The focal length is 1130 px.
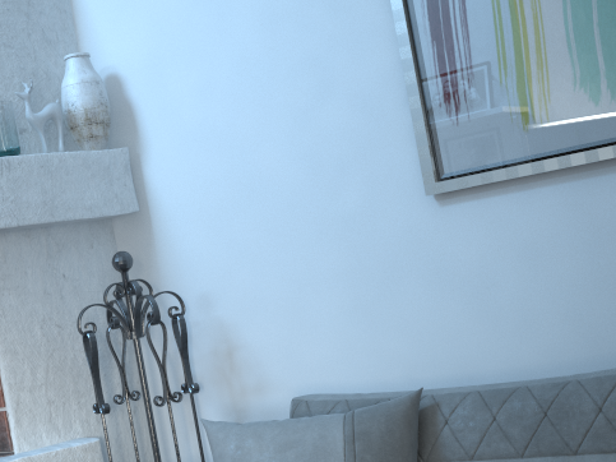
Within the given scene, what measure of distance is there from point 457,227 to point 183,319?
0.92 m

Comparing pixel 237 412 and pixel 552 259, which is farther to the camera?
pixel 237 412

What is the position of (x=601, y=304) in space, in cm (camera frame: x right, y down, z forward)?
(77, 20, 310)

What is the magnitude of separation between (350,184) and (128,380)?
1093mm

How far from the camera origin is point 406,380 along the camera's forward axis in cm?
341

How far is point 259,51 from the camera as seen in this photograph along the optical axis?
11.8 ft

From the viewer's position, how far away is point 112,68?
3.91 metres

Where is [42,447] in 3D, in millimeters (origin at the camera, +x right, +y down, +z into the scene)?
(-861, 704, 3596)

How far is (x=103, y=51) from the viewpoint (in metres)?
3.93

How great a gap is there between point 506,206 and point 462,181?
0.45 feet

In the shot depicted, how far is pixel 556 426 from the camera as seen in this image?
98.2 inches

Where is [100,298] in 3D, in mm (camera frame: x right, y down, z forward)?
(-716, 231, 3849)

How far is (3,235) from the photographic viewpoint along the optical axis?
3.60 meters

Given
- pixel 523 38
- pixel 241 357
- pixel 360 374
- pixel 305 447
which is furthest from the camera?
pixel 241 357

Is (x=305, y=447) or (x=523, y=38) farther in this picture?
(x=523, y=38)

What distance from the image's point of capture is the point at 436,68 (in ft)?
10.7

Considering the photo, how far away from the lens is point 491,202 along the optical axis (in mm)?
3233

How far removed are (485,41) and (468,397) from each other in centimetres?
105

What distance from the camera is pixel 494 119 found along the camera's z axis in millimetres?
3176

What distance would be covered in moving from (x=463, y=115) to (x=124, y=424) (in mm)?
1575

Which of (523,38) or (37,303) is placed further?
(37,303)

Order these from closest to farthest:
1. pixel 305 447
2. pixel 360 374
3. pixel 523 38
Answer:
pixel 305 447 → pixel 523 38 → pixel 360 374

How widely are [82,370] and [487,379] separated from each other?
53.0 inches
